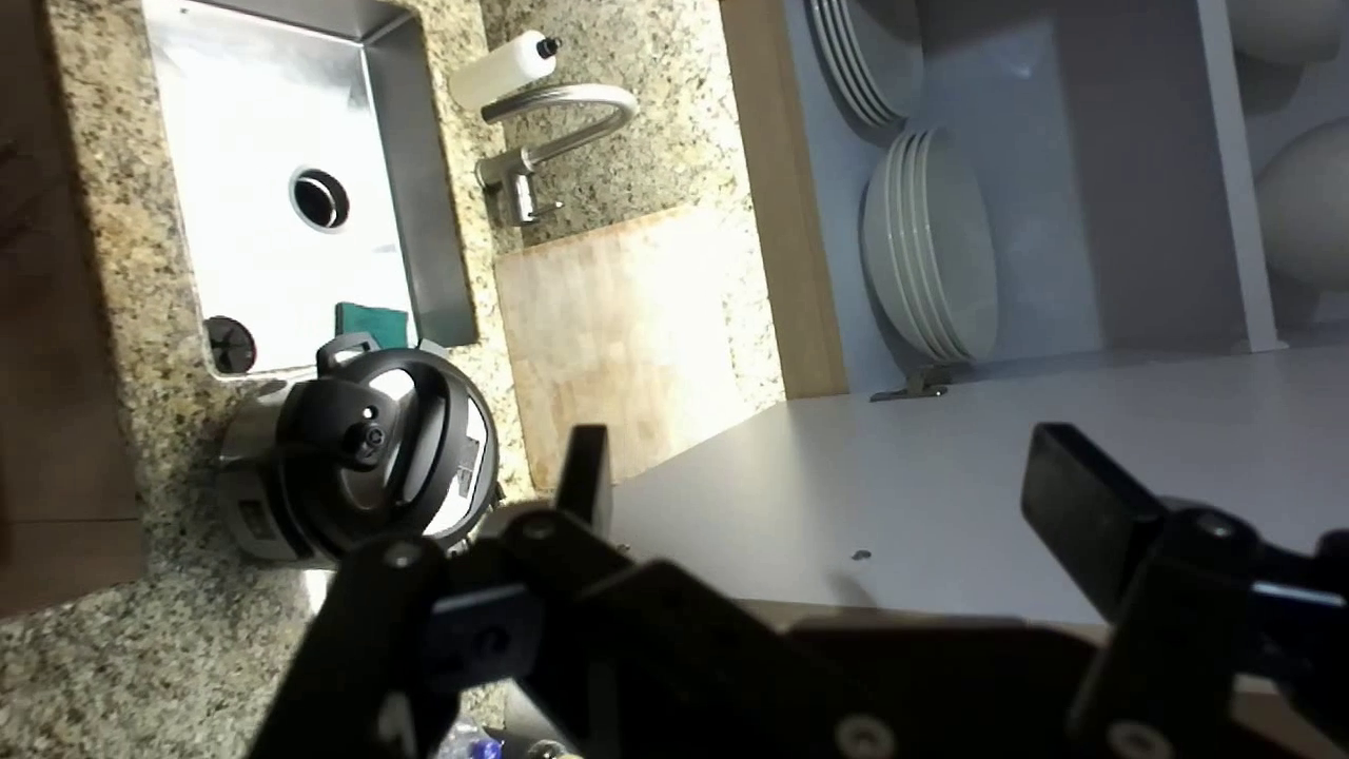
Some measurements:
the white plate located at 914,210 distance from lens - 27 in
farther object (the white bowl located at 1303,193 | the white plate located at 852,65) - the white plate
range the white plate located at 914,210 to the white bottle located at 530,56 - 26 in
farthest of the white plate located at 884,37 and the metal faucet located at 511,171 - the metal faucet
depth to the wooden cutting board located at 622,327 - 44 in
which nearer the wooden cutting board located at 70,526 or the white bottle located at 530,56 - the wooden cutting board
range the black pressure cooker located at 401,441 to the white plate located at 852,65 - 22 in
